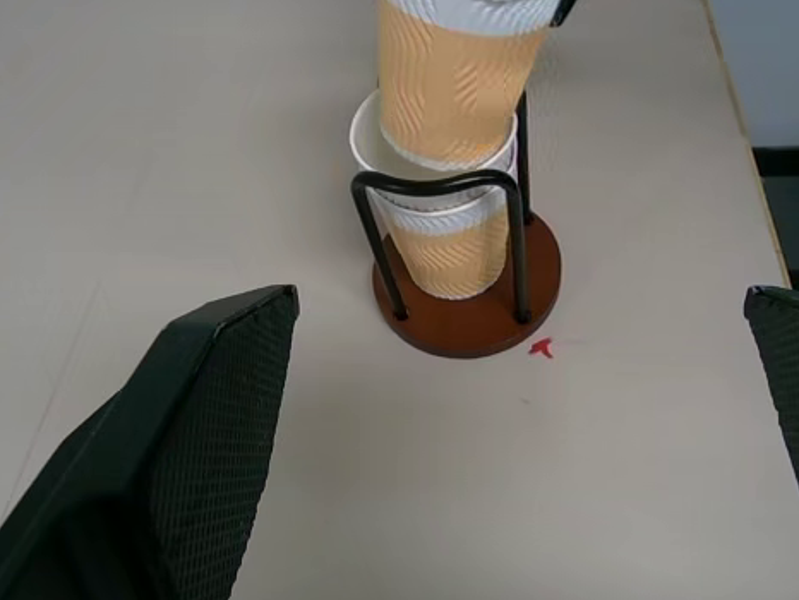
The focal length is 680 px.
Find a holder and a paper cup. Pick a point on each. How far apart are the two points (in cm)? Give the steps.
Holder: at (489, 323), depth ≈ 34.8 cm
Paper cup: at (462, 30), depth ≈ 21.9 cm
Gap across the image ≈ 10.9 cm
Depth gap = 34.8 − 21.9 = 12.9 cm
Distance = √(gap across the image² + depth gap²) = √(10.9² + 12.9²) = 16.9 cm
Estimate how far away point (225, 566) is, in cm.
7.5
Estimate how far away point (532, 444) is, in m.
0.319
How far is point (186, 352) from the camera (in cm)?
7.2
